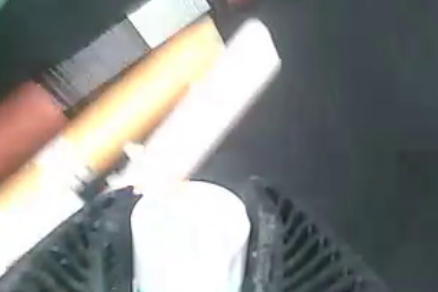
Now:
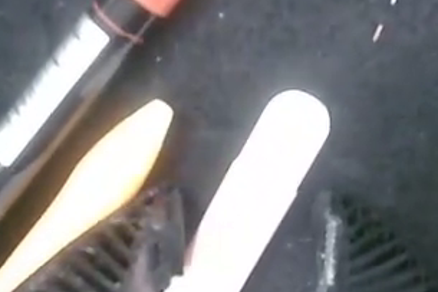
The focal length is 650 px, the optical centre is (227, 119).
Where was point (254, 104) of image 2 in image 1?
[233, 30]
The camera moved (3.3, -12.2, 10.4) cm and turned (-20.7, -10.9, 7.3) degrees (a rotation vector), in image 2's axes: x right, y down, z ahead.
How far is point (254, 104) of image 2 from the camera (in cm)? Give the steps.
Match in image 1: (233, 30)
Lens distortion: small
With the camera's turn undone = (233, 30) rotated by (20.7, 10.9, -7.3) degrees = (339, -247)
Parallax in y = -247 - 104 = -351 px
Pixels from centre = -247 - 119 = -366 px
Depth = (focal length · move down - pixels from centre · move ahead) / parallax = (650 · (-12.2) - (-366) · 10.4) / (-351) = (-7930 - (-3806.4)) / (-351) = -4123.6 / (-351) = 11.7 cm
